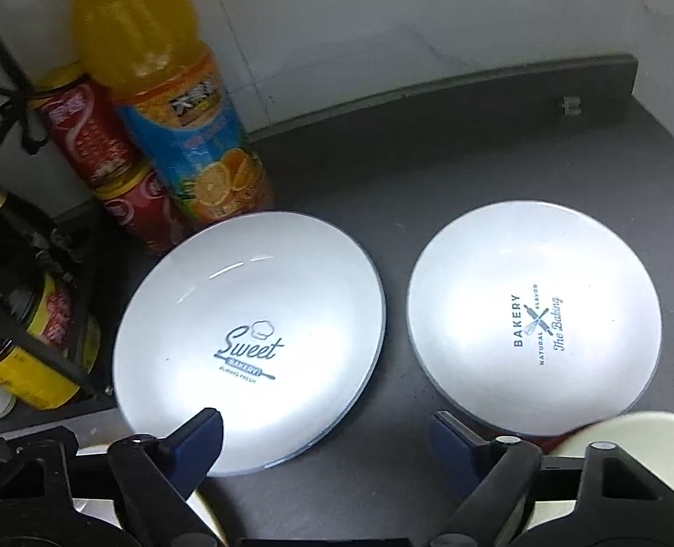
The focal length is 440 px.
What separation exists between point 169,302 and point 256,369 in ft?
0.31

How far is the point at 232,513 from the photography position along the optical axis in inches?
10.01

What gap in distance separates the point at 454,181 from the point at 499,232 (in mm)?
89

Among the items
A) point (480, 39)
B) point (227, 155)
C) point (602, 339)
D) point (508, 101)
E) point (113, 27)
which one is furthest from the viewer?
point (508, 101)

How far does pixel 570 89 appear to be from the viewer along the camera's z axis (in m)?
0.40

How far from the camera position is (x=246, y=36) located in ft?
1.07

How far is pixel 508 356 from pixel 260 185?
0.23 meters

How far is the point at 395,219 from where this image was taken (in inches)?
14.41

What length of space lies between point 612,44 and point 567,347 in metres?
0.36

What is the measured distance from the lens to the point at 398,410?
275 millimetres

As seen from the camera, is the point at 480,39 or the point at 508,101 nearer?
the point at 480,39

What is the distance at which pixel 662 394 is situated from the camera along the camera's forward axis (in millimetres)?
235

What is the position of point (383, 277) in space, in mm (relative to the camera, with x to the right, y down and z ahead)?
(36, 3, 336)

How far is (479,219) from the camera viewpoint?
30.8 centimetres

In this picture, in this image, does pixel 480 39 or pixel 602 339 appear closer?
pixel 602 339

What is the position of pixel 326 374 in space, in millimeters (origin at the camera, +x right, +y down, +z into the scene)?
(-7, 66, 287)

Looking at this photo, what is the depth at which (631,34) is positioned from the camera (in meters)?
0.36

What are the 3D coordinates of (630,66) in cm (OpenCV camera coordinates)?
(33.1, -24.2, 38.1)

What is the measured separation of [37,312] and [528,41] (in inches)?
19.21

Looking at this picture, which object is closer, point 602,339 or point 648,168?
point 602,339

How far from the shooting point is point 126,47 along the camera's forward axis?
0.752 feet

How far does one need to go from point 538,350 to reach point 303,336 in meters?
0.16

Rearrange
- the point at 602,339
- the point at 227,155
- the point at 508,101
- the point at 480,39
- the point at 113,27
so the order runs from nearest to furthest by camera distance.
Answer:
1. the point at 113,27
2. the point at 602,339
3. the point at 227,155
4. the point at 480,39
5. the point at 508,101
